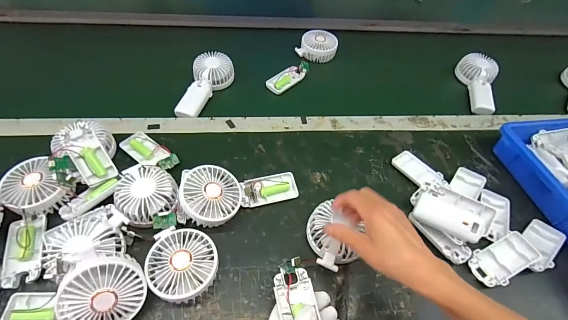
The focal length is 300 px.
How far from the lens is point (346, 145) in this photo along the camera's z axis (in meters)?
0.586

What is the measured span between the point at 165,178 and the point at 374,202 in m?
0.308

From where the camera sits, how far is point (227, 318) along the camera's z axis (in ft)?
1.257

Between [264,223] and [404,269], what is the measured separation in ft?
0.708

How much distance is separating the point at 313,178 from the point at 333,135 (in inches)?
4.55

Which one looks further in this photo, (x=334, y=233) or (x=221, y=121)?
(x=221, y=121)

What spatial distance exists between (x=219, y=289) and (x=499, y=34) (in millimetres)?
1087

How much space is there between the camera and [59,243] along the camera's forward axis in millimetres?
377

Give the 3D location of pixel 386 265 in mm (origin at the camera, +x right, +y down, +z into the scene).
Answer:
(110, 112, 326)

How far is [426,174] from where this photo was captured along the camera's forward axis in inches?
21.64

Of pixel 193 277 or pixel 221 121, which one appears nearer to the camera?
pixel 193 277

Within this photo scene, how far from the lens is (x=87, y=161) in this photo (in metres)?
0.459

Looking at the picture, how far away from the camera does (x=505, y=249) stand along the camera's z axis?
457mm

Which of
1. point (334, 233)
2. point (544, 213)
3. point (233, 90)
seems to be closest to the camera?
point (334, 233)

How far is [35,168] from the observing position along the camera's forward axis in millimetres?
441

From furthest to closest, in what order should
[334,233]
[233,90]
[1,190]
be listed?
[233,90] → [1,190] → [334,233]

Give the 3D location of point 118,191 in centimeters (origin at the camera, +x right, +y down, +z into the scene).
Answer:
(-24.2, 4.6, 44.0)

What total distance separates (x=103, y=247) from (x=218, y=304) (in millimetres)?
163

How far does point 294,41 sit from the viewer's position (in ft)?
2.592

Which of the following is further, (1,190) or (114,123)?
(114,123)

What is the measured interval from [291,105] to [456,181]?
416 millimetres

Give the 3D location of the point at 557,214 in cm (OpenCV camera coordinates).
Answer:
(44.2, 8.9, 49.8)

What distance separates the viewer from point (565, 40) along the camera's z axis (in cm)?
91.8
